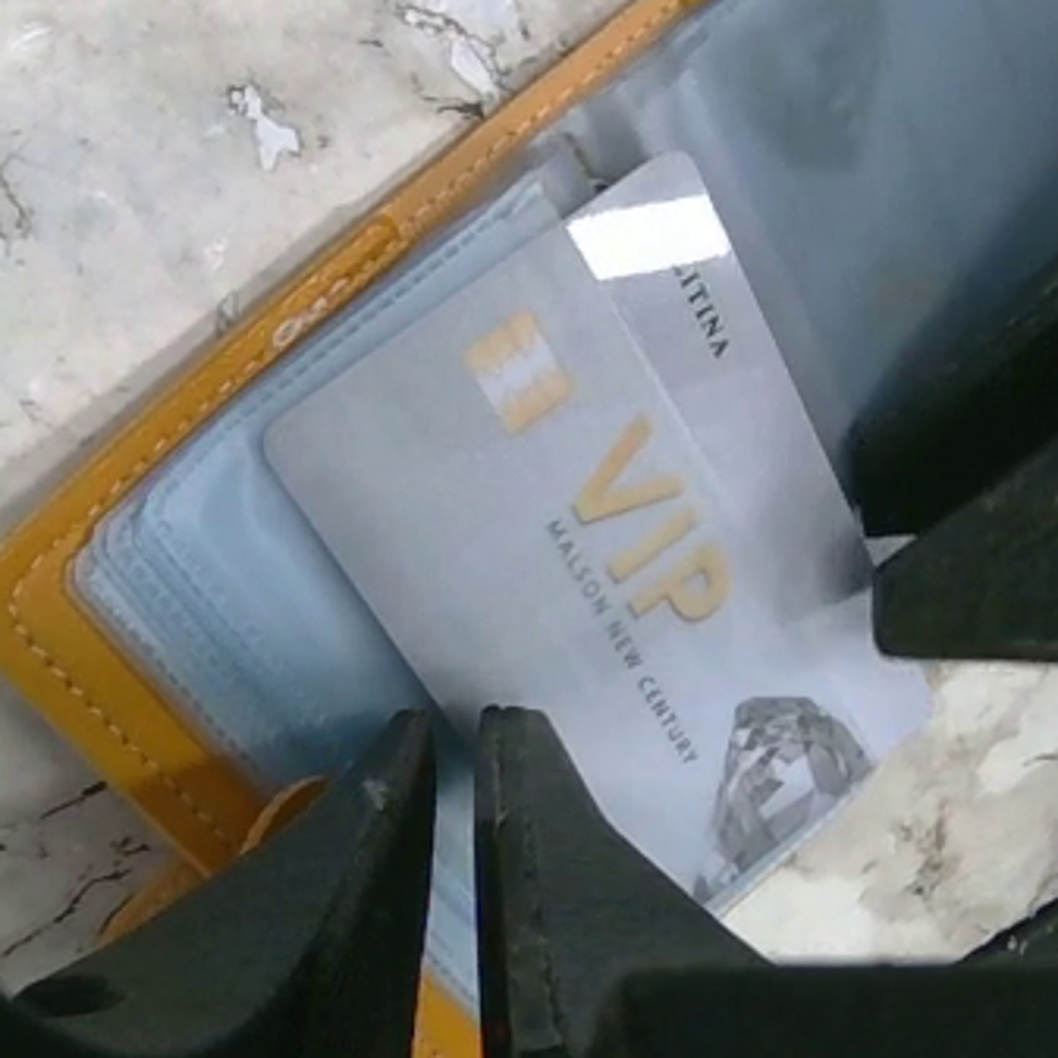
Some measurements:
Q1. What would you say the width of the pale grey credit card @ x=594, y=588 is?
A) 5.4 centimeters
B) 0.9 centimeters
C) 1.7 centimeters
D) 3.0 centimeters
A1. A) 5.4 centimeters

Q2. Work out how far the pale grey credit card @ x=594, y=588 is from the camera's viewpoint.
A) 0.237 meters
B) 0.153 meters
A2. B) 0.153 meters

